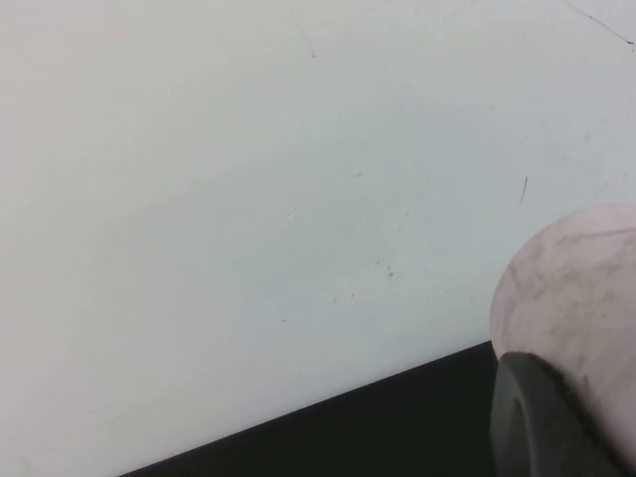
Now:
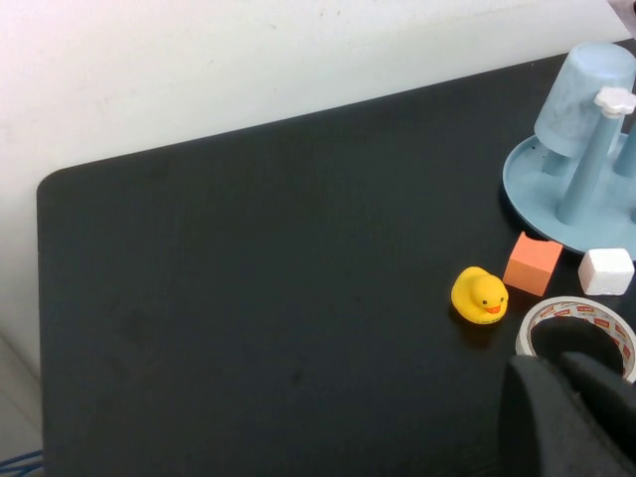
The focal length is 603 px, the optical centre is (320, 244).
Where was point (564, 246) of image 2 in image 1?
out of view
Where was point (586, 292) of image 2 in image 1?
out of view
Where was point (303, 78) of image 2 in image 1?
[327, 373]
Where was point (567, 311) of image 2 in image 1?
out of view
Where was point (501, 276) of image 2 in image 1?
out of view
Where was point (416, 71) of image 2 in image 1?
[460, 346]
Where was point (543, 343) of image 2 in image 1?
out of view
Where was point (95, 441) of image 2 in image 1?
out of view
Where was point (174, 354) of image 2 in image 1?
out of view
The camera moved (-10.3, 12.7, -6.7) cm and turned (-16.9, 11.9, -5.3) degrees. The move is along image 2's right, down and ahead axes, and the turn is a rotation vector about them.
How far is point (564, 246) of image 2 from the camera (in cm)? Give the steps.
Same point in image 1: out of view, so can't triangulate
Depth ≈ 56.2 cm
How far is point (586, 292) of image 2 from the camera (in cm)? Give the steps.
Same point in image 1: out of view, so can't triangulate
Depth ≈ 52.7 cm
